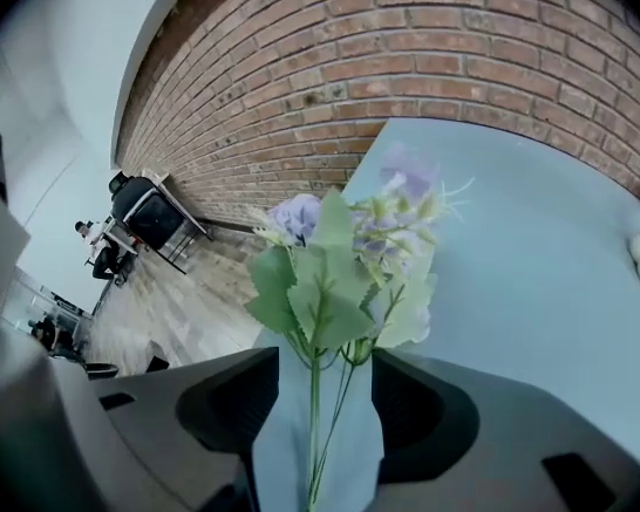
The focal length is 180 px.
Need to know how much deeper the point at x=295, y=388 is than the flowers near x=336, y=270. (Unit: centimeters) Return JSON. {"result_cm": 6.0}
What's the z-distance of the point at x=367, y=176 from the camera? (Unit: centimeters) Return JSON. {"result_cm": 27.4}
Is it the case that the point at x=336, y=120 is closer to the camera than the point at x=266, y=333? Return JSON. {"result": false}
